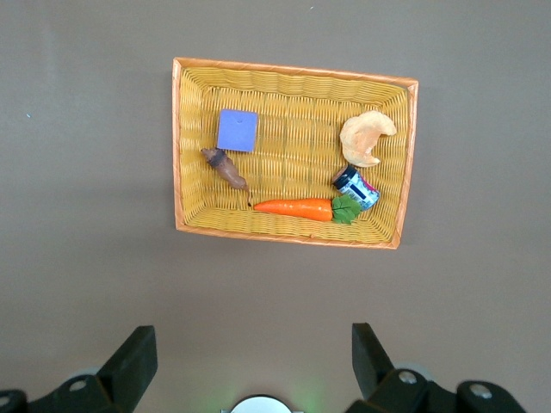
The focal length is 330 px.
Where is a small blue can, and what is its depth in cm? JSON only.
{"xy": [350, 184], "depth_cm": 57.5}
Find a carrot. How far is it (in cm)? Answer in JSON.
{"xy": [314, 208], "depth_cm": 59.9}
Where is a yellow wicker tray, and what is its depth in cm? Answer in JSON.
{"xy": [303, 105], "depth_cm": 59.1}
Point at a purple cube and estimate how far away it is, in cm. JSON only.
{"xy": [238, 124], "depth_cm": 53.9}
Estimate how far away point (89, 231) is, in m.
0.642
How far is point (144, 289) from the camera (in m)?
0.665
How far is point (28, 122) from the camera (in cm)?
60.4
